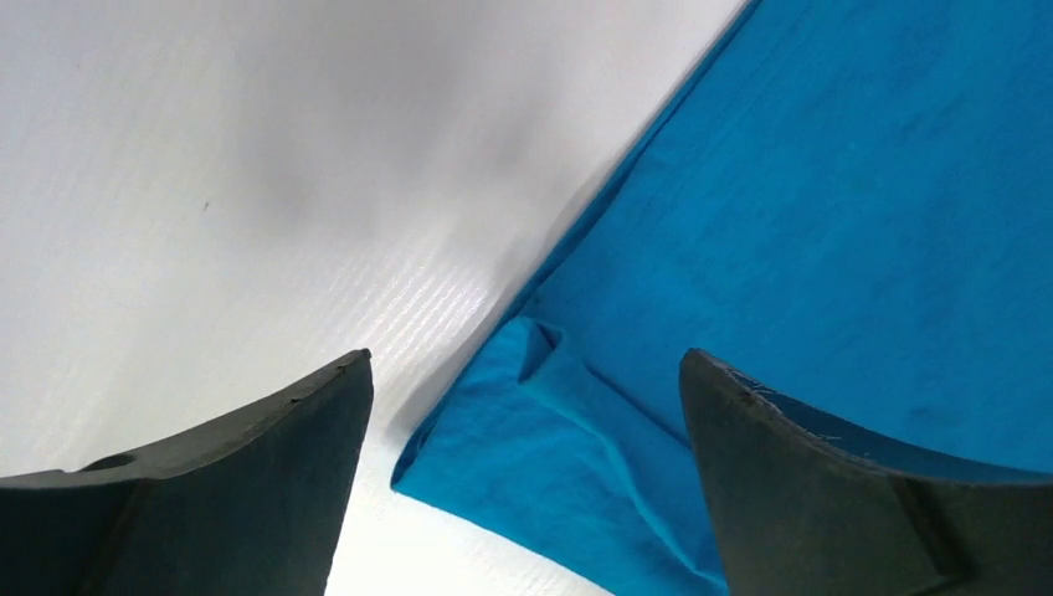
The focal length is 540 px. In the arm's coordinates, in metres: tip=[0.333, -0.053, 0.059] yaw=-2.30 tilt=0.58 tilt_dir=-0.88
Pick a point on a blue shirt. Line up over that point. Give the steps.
Blue shirt: at (845, 212)
Where the gripper would land: (512, 312)
Gap right in the picture ≈ 0.123 m
Gap up in the picture ≈ 0.035 m
Picture right, in the arm's axes = (cos(yaw), sin(yaw)) = (cos(-2.30), sin(-2.30)) = (-0.666, -0.746)
Picture up, in the arm's axes = (-sin(yaw), cos(yaw)) = (0.746, -0.666)
Move = gap right × picture right + gap up × picture up = 0.123 × (-0.666, -0.746) + 0.035 × (0.746, -0.666) = (-0.056, -0.115) m
Goal = tip + move = (0.333, -0.053) + (-0.056, -0.115) = (0.277, -0.168) m
Length of the move = √((-0.056)² + (-0.115)²) = 0.128 m
Lined up to begin with (within 0.02 m)? 0.128 ≥ 0.02, so no
